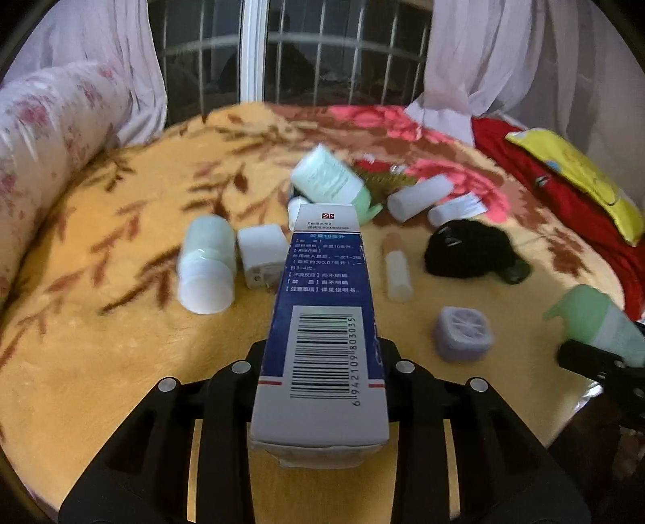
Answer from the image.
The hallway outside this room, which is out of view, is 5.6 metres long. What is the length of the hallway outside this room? The hallway is 5.6 metres long.
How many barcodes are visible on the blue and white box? One barcode
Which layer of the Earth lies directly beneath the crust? The mantle
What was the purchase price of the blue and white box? Cannot be determined from the photo
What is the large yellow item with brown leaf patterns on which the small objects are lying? It is a blanket with a floral pattern.
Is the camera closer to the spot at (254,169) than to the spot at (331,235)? no
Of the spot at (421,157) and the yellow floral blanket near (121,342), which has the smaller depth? the yellow floral blanket near (121,342)
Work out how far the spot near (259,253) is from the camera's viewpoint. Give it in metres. 0.176 m
